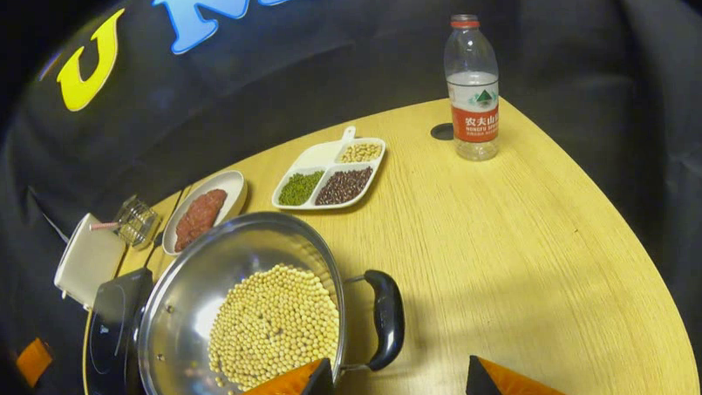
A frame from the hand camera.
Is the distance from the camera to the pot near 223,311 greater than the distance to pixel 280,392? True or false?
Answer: True.
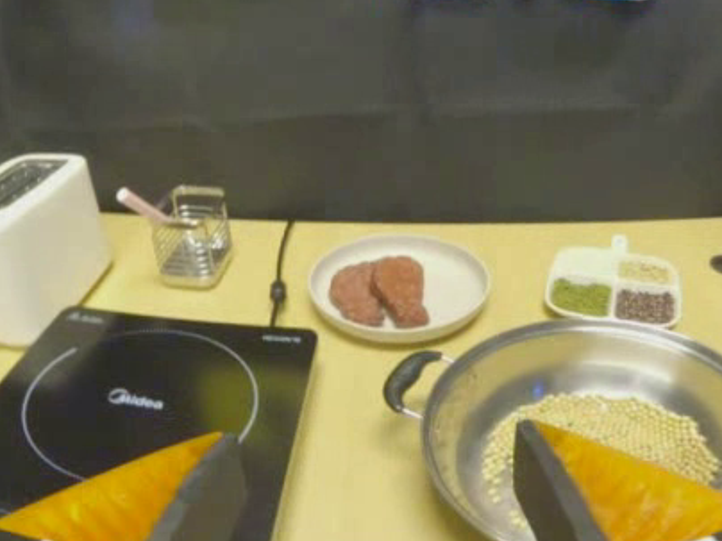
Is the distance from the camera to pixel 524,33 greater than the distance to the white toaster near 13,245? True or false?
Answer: True.
